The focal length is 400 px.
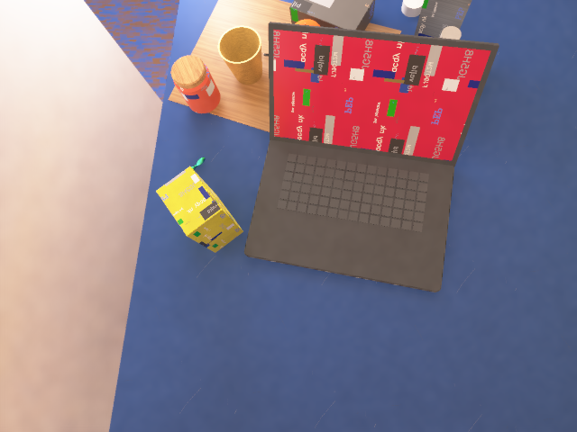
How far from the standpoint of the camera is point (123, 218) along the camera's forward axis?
3.900 ft

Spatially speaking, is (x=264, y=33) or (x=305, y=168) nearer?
(x=305, y=168)

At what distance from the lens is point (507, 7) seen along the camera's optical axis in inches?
31.96

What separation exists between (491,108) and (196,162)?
0.580 m

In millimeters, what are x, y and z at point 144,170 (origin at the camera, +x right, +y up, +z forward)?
(-474, 150, 1310)

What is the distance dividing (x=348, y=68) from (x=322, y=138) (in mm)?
140

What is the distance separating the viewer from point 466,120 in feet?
2.183

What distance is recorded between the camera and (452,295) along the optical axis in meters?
0.680

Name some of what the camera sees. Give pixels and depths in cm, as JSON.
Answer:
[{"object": "laptop", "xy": [364, 150], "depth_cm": 74.8}, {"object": "jar", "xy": [196, 84], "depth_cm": 72.7}, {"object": "cup", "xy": [240, 50], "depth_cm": 81.2}, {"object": "cap", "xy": [412, 7], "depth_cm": 80.7}]

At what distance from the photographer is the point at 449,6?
0.639 metres

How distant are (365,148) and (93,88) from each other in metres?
0.732

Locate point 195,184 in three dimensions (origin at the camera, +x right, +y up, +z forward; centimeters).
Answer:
(-14.5, 4.8, 61.8)

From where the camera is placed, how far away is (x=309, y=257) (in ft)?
2.334

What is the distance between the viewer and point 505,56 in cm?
78.5

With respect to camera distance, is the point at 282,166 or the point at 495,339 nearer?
the point at 495,339

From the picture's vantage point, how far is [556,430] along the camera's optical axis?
0.613 meters

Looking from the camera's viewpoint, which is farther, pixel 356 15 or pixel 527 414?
pixel 356 15

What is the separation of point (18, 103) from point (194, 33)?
1.258 feet
